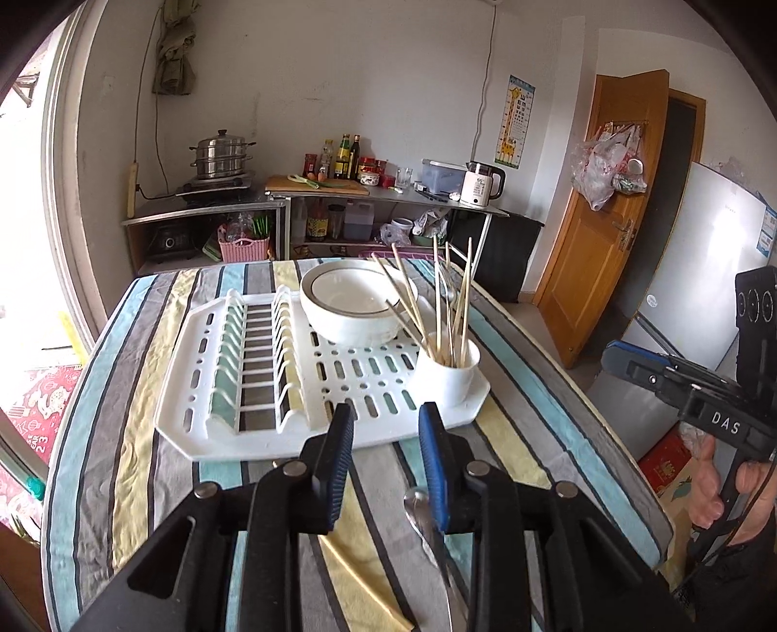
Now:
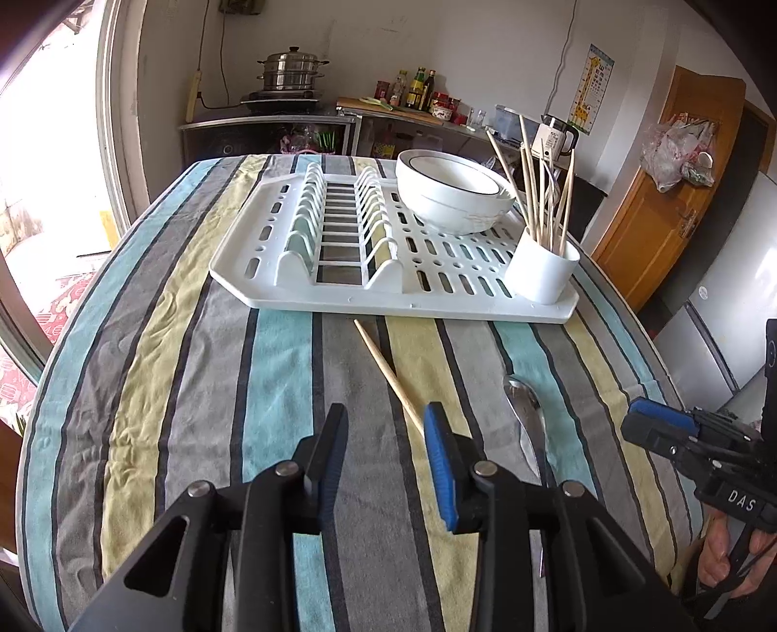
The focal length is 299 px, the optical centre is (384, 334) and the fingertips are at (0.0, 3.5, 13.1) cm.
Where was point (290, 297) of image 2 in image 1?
[219, 449]
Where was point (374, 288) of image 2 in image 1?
[286, 431]
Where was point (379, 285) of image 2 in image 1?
[289, 427]
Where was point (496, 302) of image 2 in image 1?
[399, 420]
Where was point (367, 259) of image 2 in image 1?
[280, 399]
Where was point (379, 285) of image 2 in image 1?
[289, 428]
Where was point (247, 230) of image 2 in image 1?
[181, 374]
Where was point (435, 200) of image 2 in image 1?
[334, 330]
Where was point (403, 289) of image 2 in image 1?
[311, 428]
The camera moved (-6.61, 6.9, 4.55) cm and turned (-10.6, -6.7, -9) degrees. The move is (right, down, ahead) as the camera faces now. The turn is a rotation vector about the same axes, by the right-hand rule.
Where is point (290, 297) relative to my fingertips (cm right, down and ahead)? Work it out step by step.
Same point in image 1: (219, 449)
Lens distortion: too large to triangulate
Estimated depth ≈ 22.6 cm
Right of the camera ≈ -7.4 cm
Down from the camera ≈ -2.9 cm
From the fingertips = (right, down, depth) − fingertips = (-7.4, -2.9, 22.6) − (0.0, 3.5, 13.1) = (-7.4, -6.4, 9.5) cm
Between the fingers? no
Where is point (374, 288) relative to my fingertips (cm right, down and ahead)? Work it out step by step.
Same point in image 1: (286, 431)
Lens distortion: too large to triangulate
Estimated depth ≈ 24.9 cm
Right of the camera = (x − centre x) × depth / focal length = (374 − 384) × 24.9 / 299 = -0.8 cm
Down from the camera = (y − centre y) × depth / focal length = (288 − 334) × 24.9 / 299 = -3.8 cm
From the fingertips = (right, down, depth) − fingertips = (-0.8, -3.8, 24.9) − (0.0, 3.5, 13.1) = (-0.8, -7.3, 11.8) cm
Between the fingers? no
